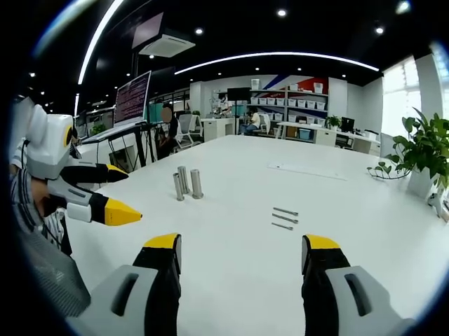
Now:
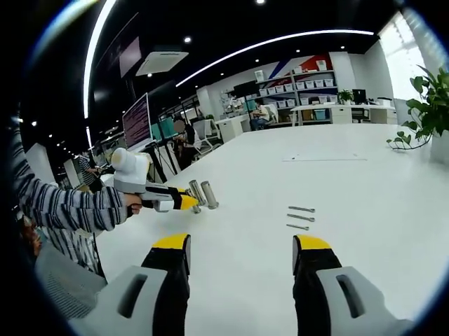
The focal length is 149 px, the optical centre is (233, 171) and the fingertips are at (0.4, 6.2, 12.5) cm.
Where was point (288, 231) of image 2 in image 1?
[273, 230]
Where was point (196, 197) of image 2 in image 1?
[181, 183]
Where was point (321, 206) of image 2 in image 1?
[304, 212]
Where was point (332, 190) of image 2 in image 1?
[313, 200]
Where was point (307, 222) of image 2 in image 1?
[291, 223]
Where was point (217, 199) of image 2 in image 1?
[202, 190]
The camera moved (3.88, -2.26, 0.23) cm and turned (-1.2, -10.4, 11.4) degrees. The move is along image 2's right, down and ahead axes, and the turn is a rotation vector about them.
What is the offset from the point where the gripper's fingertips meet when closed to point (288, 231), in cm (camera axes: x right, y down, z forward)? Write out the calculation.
Match in image 1: (273, 230)
Lens distortion: large, but it has little effect on this depth
Without the rotation = (273, 230) rotated by (1.2, 10.4, -11.4) degrees = (315, 218)
Parallax in x = 315 - 288 = 27 px
Pixels from centre = 315 - 233 = 82 px
Depth = (focal length * move right - pixels from centre * move ahead) / parallax = (149 * 3.88 - 82 * 0.23) / 27 = (578.12 - 18.86) / 27 = 559.26 / 27 = 20.7 cm
Right of the camera: about 8.5 cm
Down from the camera: about 9.5 cm
Offset = (right, down, depth) - fingertips = (8.5, 9.5, 20.7) - (0.4, 6.2, 12.5) = (8.1, 3.3, 8.2) cm
If I closed now, would that point be between the fingertips? no
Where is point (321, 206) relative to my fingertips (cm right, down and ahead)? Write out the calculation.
Match in image 1: (304, 212)
Lens distortion: too large to triangulate
Estimated depth: about 24.0 cm
Right of the camera: about 16.6 cm
Down from the camera: about 6.7 cm
Offset = (right, down, depth) - fingertips = (16.6, 6.7, 24.0) - (0.4, 6.2, 12.5) = (16.2, 0.5, 11.5) cm
If I closed now, would that point be between the fingertips? no
